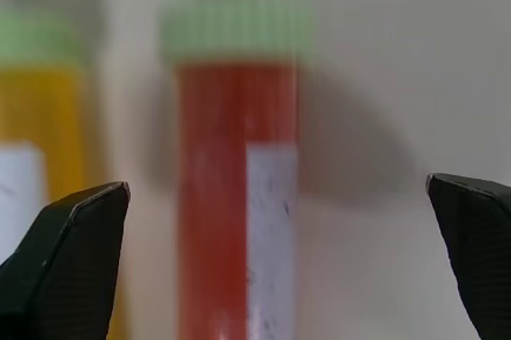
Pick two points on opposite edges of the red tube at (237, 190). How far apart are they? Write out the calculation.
Real span ≈ 2.6 cm
Edge pixels: (179, 190), (296, 190)
Span in pixels = 296 - 179 = 117 px
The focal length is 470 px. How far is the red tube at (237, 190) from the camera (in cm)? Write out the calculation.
Distance from the camera = focal length · real span / span in pixels = 470 · 2.6 / 117 = 10.4 cm
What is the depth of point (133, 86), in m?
0.12
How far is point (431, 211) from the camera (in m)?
0.11
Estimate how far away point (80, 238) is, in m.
0.08
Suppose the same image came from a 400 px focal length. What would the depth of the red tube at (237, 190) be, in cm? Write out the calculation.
Distance from the camera = focal length · real span / span in pixels = 400 · 2.6 / 117 = 8.9 cm
